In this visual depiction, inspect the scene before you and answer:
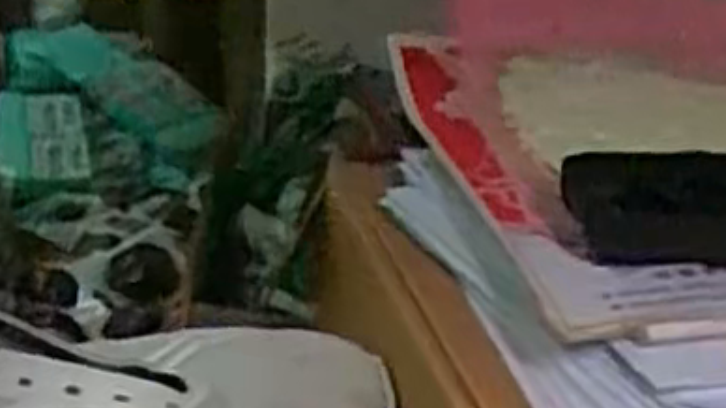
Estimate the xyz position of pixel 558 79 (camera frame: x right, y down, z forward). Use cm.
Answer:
(9.1, -5.8, 59.8)

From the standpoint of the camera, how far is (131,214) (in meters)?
1.332

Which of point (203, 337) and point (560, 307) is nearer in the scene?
point (560, 307)

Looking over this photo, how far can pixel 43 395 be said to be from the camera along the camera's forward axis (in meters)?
0.433

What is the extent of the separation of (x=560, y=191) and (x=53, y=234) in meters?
0.847

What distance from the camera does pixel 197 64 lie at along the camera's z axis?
1.536 m

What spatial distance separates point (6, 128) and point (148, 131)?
157mm

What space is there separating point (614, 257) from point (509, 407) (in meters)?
0.070

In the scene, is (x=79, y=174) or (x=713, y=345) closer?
(x=713, y=345)

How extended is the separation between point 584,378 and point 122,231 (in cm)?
91.6

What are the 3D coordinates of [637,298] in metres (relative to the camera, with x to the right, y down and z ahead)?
(0.096, 0.033, 0.445)

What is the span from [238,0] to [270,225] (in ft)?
1.820

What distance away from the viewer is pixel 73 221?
1310 mm

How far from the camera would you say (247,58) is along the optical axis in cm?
142.6

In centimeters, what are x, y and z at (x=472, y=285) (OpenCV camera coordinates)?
(4.2, 3.1, 49.1)

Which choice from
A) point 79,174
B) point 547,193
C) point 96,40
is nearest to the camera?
point 547,193

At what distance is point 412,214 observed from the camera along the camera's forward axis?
540 mm

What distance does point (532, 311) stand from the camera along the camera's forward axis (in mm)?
464

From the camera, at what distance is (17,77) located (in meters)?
1.518

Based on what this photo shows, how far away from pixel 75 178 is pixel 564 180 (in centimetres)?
94.0

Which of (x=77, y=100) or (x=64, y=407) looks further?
(x=77, y=100)

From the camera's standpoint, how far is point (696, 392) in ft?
1.364

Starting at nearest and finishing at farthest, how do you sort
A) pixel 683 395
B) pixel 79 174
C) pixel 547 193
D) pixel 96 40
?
pixel 683 395 < pixel 547 193 < pixel 79 174 < pixel 96 40
